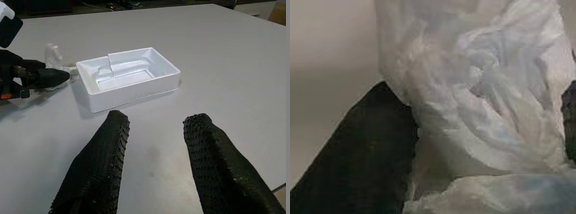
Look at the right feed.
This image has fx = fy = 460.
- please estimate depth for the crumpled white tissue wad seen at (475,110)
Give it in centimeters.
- about 8.0 centimeters
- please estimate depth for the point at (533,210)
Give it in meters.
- about 0.075 meters
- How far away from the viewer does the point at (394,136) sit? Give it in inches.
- about 2.9 inches
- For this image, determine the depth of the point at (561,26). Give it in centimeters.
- about 9.9 centimeters
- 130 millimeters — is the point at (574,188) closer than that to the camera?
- yep
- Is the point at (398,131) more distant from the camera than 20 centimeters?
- nope
